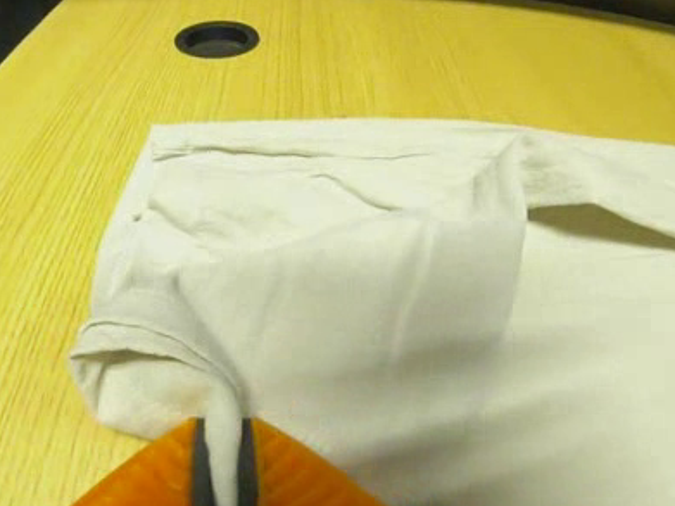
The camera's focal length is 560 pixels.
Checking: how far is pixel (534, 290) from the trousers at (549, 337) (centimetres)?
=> 2.2 cm
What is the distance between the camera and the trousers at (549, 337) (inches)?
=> 7.2 in
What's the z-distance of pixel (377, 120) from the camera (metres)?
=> 0.270 m
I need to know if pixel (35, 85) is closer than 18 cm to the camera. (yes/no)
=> no
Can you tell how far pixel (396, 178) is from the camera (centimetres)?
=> 23.7 cm
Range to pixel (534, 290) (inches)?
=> 7.7 in
